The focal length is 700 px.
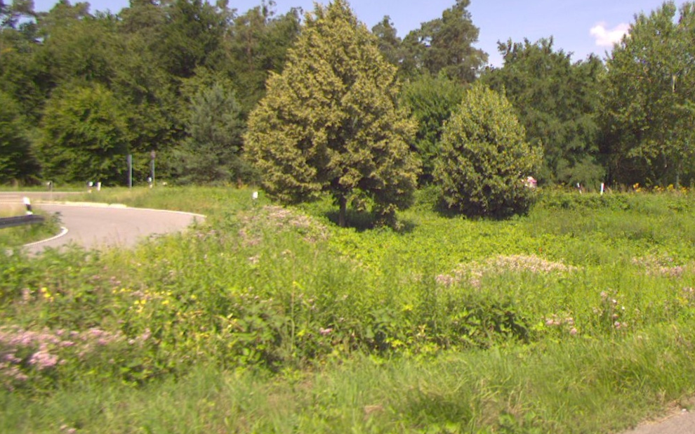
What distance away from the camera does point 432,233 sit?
95.9ft

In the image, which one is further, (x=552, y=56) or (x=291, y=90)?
(x=552, y=56)

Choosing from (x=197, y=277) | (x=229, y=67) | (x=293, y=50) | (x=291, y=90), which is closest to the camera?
(x=197, y=277)

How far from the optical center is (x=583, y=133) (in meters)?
53.3

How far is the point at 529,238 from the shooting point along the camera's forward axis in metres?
26.3

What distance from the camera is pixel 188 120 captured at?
67.9m

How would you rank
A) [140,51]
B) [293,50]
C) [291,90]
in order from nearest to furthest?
[291,90], [293,50], [140,51]

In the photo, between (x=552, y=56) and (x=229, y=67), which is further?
(x=229, y=67)

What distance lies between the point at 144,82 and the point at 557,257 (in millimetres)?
52627

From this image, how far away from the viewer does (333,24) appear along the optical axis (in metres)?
28.7

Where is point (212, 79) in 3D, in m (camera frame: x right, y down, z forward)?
(-13.02, -13.01, 69.81)

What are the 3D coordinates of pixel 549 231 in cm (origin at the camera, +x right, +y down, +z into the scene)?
(825, 58, 2781)

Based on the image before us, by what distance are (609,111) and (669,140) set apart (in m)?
9.06

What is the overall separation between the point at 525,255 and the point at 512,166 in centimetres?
1253

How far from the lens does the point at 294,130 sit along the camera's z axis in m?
27.4

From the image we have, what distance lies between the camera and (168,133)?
69031 millimetres

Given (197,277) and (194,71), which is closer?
(197,277)

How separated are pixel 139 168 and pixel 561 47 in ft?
127

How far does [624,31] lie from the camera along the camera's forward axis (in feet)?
167

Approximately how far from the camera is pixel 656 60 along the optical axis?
51.4 meters

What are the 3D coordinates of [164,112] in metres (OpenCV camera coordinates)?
(-17.07, -9.61, 68.18)

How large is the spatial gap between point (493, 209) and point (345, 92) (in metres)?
11.6

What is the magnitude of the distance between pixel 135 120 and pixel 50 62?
10419mm
